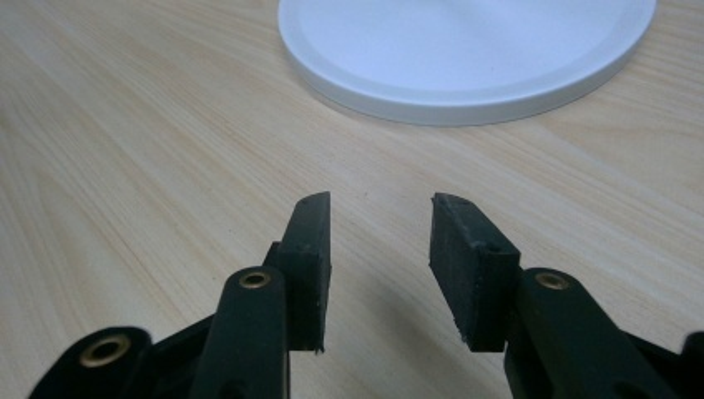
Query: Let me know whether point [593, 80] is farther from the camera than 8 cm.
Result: Yes
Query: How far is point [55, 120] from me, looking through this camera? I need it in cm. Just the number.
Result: 21.4
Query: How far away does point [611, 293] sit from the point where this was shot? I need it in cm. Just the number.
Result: 12.2
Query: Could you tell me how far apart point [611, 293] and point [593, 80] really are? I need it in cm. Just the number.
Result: 9.8
